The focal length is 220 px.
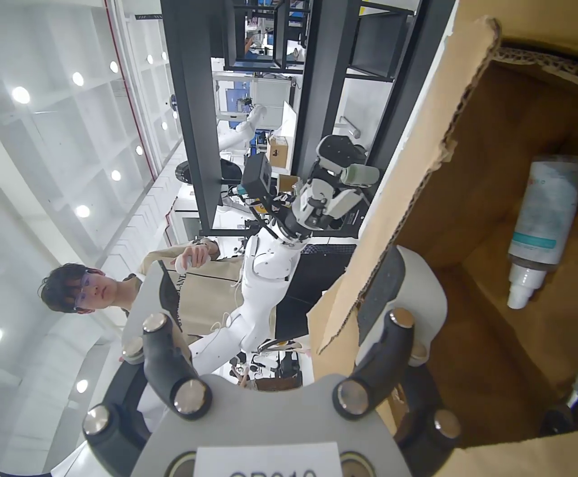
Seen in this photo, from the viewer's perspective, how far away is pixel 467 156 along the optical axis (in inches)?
4.99

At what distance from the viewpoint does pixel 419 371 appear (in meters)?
0.08

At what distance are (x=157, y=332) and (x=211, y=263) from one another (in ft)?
2.88

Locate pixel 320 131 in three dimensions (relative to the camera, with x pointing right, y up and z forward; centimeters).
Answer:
(9.5, 27.5, 56.2)

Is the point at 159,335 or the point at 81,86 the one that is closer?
the point at 159,335

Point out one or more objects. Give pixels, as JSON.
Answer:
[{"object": "white spray bottle", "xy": [540, 217]}]

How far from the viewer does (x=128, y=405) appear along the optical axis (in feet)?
0.21

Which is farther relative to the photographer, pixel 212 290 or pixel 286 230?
pixel 212 290

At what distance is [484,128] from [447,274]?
0.14 meters

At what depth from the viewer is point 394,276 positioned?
8.6 centimetres

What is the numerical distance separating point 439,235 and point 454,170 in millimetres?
59

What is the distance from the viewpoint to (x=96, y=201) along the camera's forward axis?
11.886ft

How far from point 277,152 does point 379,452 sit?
70.99 inches

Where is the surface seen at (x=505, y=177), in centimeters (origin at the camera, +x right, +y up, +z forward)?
(15.0, 4.1, 13.7)

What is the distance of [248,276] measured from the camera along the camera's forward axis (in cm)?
45.5

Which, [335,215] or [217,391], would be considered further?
[335,215]

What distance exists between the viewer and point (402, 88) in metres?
0.74

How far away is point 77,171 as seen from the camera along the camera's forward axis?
324.7 centimetres
